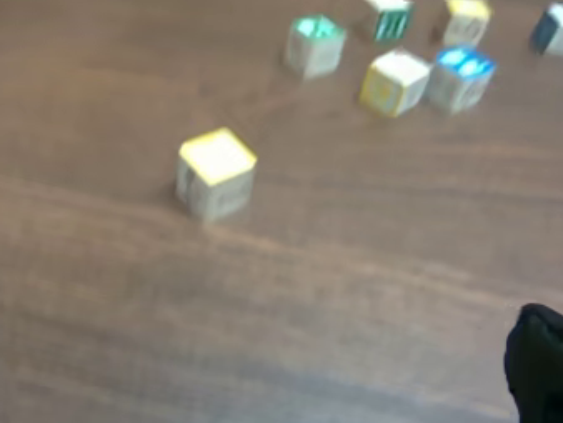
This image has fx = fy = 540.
[request] If the pale cube @ 400,72 shifted slightly left in the frame, would the horizontal distance between the pale cube @ 400,72 and the yellow-rimmed cube @ 219,160 shrink?
[reply] yes
[request] Suppose a calibration error shifted a marker from the yellow-rimmed cube @ 219,160 to the pale cube @ 400,72. In which direction is the shift, left or right?
[reply] right
